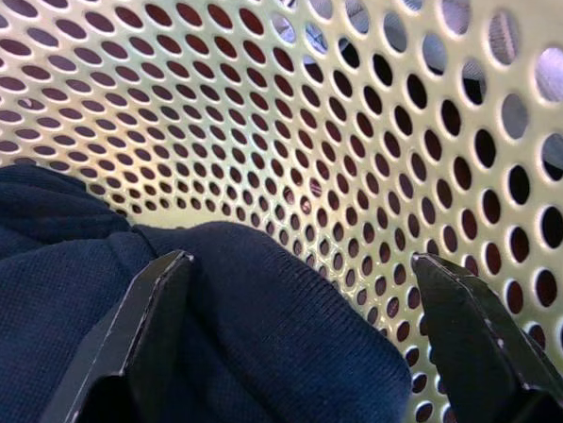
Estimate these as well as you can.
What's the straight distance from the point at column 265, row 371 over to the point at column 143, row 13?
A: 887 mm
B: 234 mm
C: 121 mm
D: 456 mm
C
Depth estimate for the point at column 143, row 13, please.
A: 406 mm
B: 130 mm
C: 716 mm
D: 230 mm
B
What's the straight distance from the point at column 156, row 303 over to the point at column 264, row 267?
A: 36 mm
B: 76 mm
A
